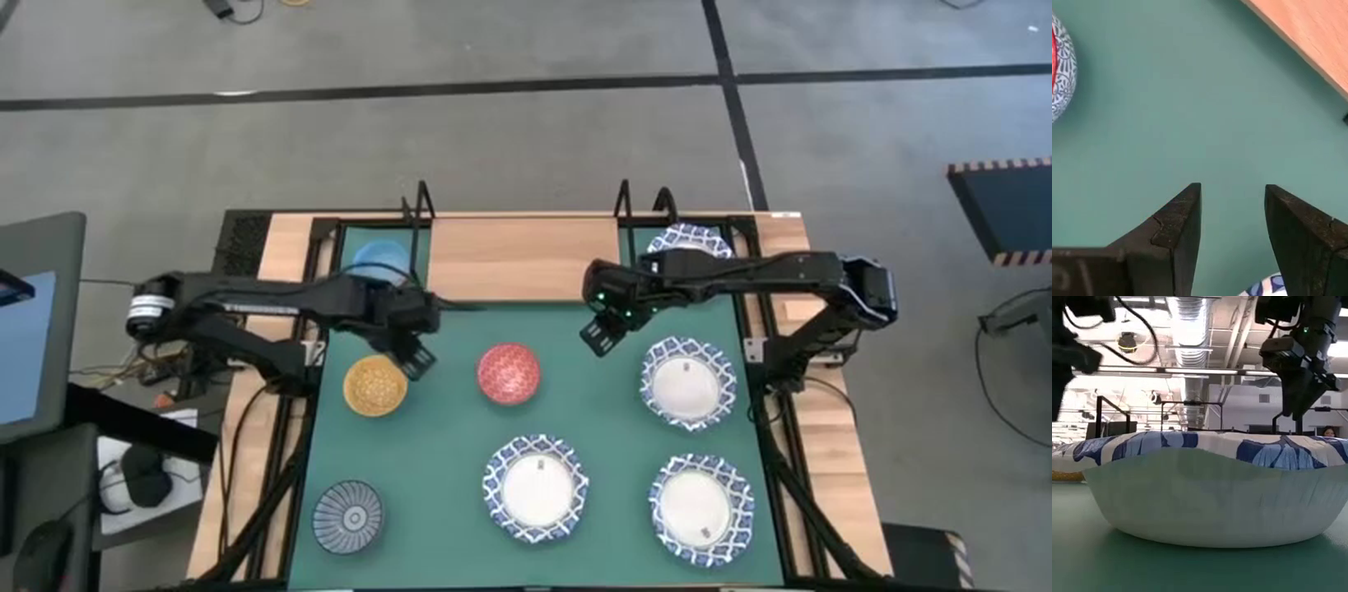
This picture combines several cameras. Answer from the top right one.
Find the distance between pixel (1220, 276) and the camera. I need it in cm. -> I'd estimate 24.0 centimeters.
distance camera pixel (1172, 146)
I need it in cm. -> Looks like 23.9 centimeters.
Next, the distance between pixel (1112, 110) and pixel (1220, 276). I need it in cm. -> Somewhere around 17.9 centimeters.
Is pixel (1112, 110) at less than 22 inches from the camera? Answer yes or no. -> Yes.
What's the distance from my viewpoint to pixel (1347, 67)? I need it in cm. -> I'd estimate 17.1 centimeters.
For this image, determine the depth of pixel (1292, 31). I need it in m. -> Roughly 0.178 meters from the viewpoint.
